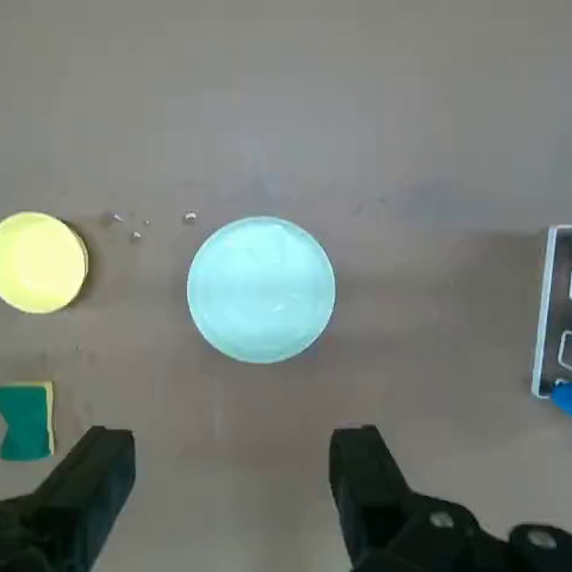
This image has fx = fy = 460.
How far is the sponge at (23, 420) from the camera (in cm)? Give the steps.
Actual size ≈ 6.3 cm
Edge pixels: (5, 421), (52, 420)
Size in pixels = √((52 - 5)² + (421 - 420)²) = 47 px
Distance = focal length · actual size / size in pixels = 460 · 6.3 / 47 = 61.7 cm
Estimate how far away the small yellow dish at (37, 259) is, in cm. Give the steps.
Actual size ≈ 11.6 cm
Edge pixels: (13, 305), (56, 220)
Size in pixels = √((56 - 13)² + (305 - 220)²) = 95 px
Distance = focal length · actual size / size in pixels = 460 · 11.6 / 95 = 56.2 cm
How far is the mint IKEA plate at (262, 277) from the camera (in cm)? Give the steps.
Actual size ≈ 18.5 cm
Edge pixels: (187, 290), (335, 290)
Size in pixels = 335 - 187 = 148 px
Distance = focal length · actual size / size in pixels = 460 · 18.5 / 148 = 57.5 cm
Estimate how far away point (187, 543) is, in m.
0.658
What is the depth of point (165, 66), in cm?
54.3
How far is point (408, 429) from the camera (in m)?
0.625
